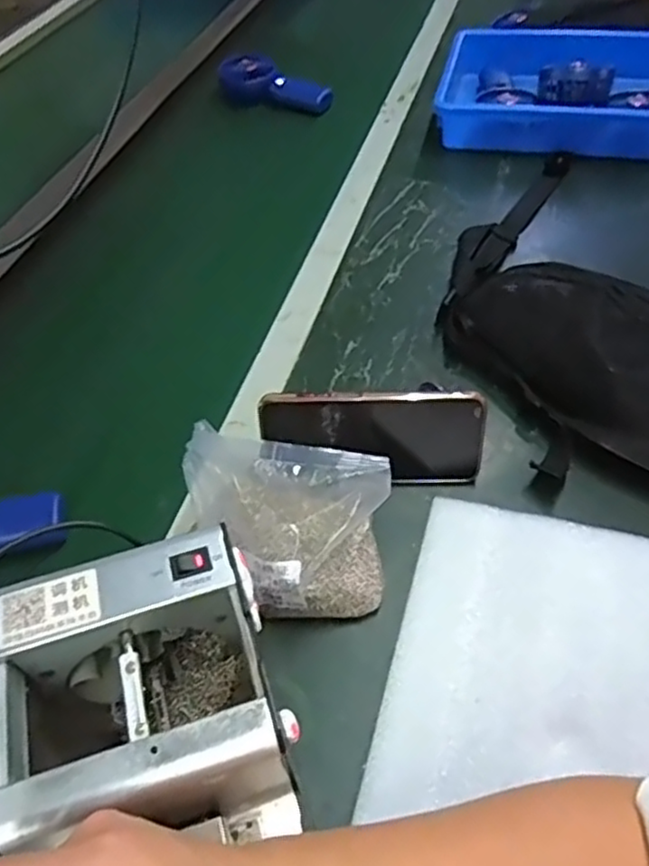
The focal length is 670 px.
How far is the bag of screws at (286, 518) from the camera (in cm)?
46.8
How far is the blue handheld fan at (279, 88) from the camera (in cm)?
101.0
